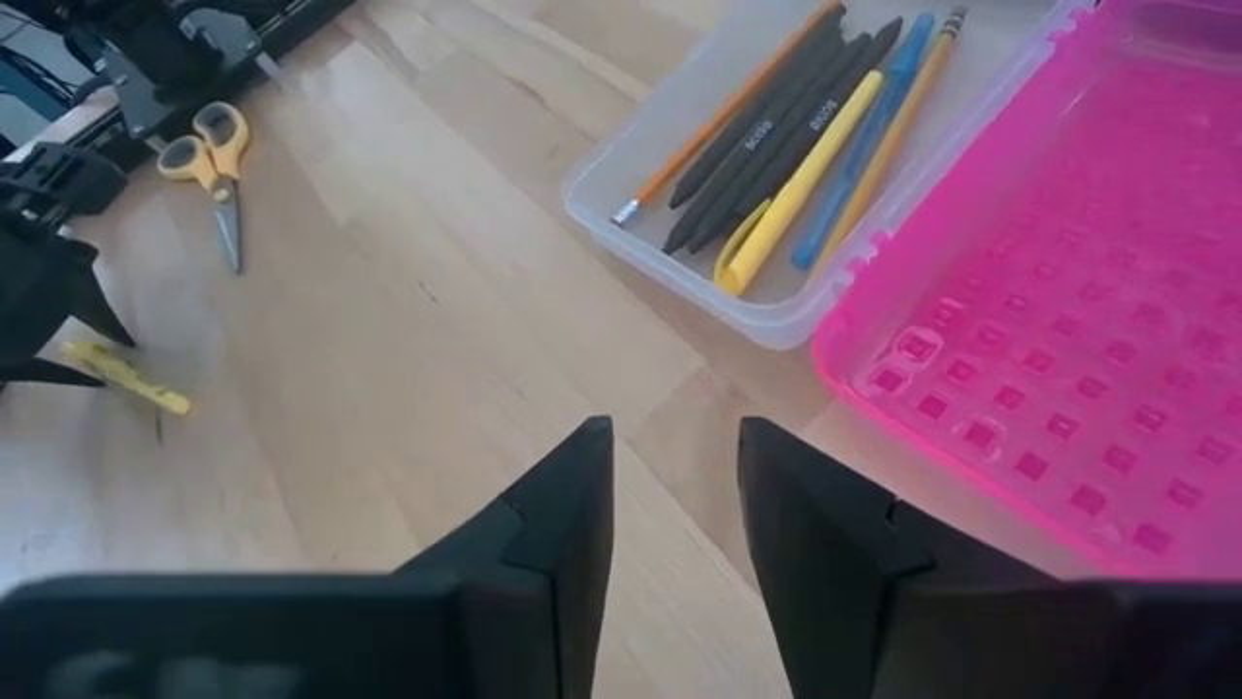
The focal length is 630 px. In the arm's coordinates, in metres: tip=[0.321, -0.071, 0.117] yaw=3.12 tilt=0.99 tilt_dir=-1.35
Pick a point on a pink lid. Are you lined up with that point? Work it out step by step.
Pink lid: at (1058, 292)
Going straight down, the gripper lands at: (778, 598)
Error right in the picture ~ 0.112 m
Error up in the picture ~ 0.095 m
Picture right, in the arm's axes = (cos(yaw), sin(yaw)) = (cos(3.12), sin(3.12)) = (-1.000, 0.022)
Picture up, in the arm's axes = (-sin(yaw), cos(yaw)) = (-0.022, -1.000)
Move = error right * picture right + error up * picture up = 0.112 * (-1.000, 0.022) + 0.095 * (-0.022, -1.000) = (-0.114, -0.093) m
New position = tip + move = (0.321, -0.071) + (-0.114, -0.093) = (0.207, -0.164) m
Distance to move = sqrt((-0.114)**2 + (-0.093)**2) = 0.147 m
Lined up (within 0.02 m)? 0.147 >= 0.02, so no
